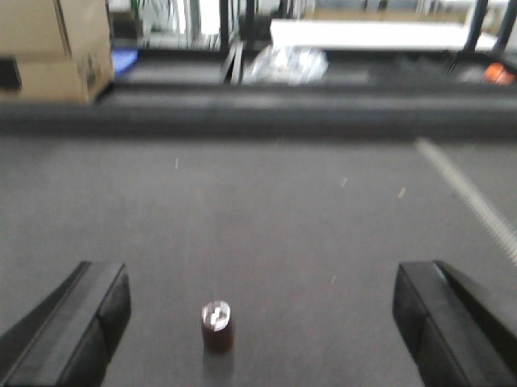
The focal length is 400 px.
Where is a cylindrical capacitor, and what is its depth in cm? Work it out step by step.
Position in the image: (216, 318)
Opposite edges: (217, 301), (217, 351)
Span in the image = 351 - 301 = 50 px
Real span: about 5.3 cm
Depth = focal length * real span / span in the image = 400 * 5.3 / 50 = 42.4 cm
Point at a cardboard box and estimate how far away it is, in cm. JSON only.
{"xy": [38, 28], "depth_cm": 80.0}
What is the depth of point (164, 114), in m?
0.858
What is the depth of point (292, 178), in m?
0.742
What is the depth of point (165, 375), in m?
0.404
